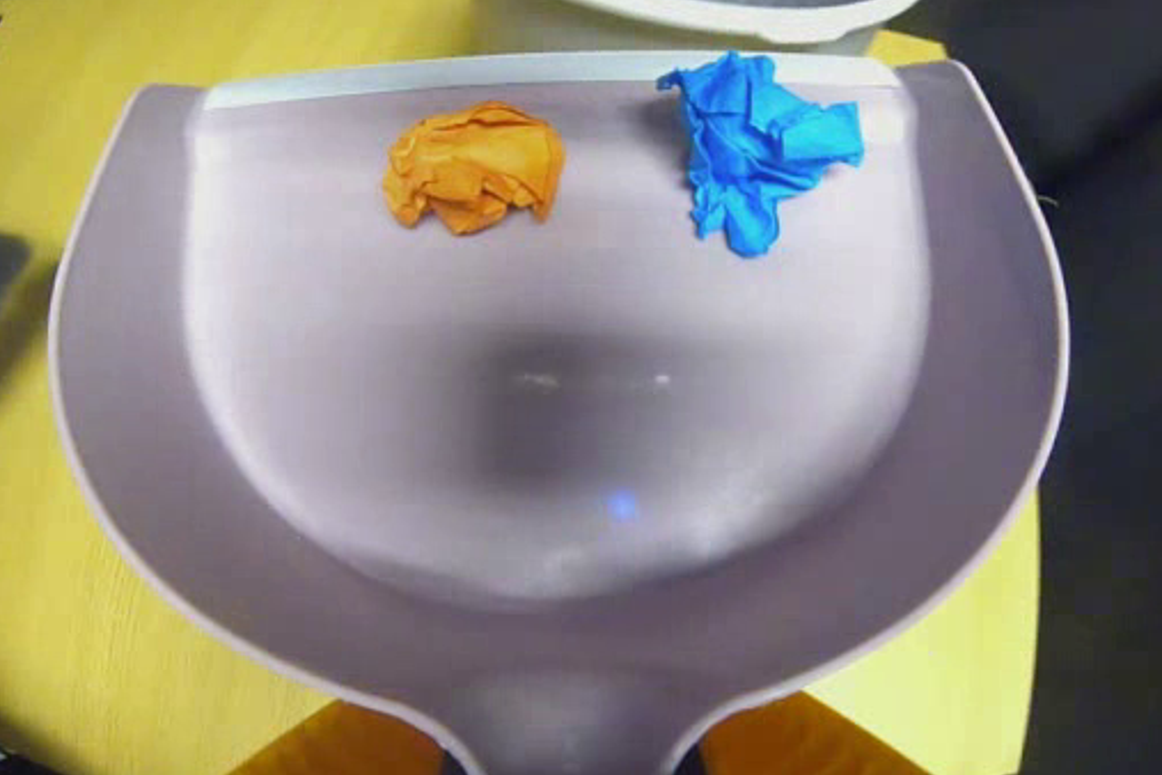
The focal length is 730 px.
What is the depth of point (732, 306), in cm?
16.6
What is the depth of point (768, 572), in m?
0.14
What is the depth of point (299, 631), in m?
0.12
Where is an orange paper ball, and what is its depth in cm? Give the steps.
Position in the image: (473, 166)
Edges: (380, 185), (565, 152)
Span in pixels = √((565 − 380)² + (185 − 152)²) = 188 px
Actual span ≈ 4.5 cm
Depth = focal length × actual span ÷ span in pixels = 730 × 4.5 ÷ 188 = 17.5 cm
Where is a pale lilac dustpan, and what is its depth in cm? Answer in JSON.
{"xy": [562, 443], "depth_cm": 16.0}
